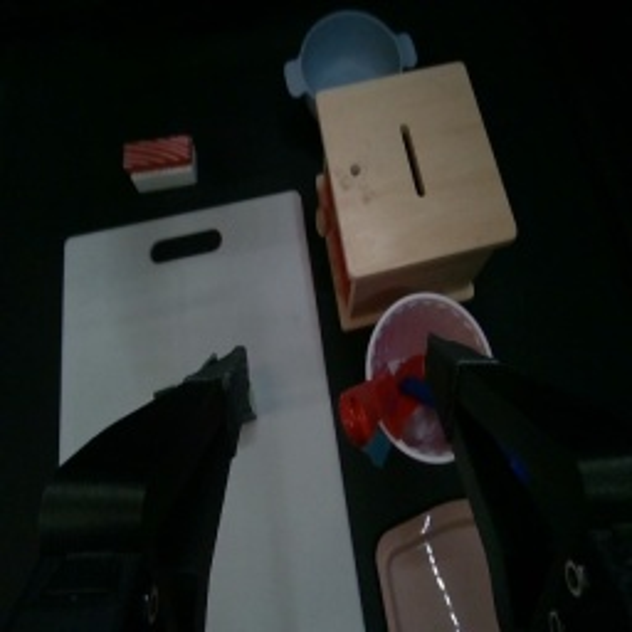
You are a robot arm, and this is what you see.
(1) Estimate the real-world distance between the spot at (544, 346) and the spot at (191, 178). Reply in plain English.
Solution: The distance from the spot at (544, 346) to the spot at (191, 178) is 41.9 cm.
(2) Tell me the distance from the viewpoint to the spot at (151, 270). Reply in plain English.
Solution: From the lens, the spot at (151, 270) is about 42.3 cm away.
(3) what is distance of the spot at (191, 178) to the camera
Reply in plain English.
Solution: In camera coordinates, the spot at (191, 178) has a depth of 44.3 cm.
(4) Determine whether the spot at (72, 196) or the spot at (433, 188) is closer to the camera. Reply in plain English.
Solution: Depth-wise, of the spot at (72, 196) and the spot at (433, 188), the nearer is the spot at (433, 188).
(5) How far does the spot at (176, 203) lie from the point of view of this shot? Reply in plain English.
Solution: Relative to the camera, the spot at (176, 203) sits at a depth of 44.2 cm.
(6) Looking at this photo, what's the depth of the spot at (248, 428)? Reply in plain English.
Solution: By my estimate, the spot at (248, 428) is 39.0 cm from the camera.
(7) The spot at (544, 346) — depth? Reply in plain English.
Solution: The spot at (544, 346) has a depth from the camera of 41.9 cm.
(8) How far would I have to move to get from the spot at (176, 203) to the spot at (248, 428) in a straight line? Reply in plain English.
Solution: The straight-line distance between the spot at (176, 203) and the spot at (248, 428) is 21.0 cm.
